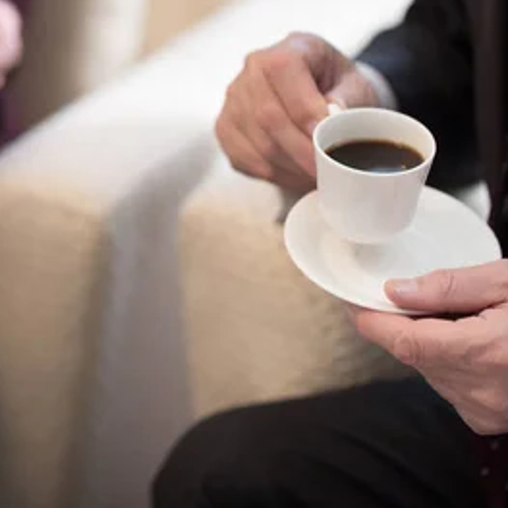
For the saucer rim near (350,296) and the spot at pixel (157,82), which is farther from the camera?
the spot at pixel (157,82)
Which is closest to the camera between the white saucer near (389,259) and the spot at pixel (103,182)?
the white saucer near (389,259)
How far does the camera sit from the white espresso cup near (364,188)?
1.33 m
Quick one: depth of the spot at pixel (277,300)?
1.60 m
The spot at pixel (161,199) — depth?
1.74 m
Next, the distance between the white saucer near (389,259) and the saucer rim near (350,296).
0.05 m
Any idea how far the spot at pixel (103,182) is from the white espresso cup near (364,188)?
0.40 m
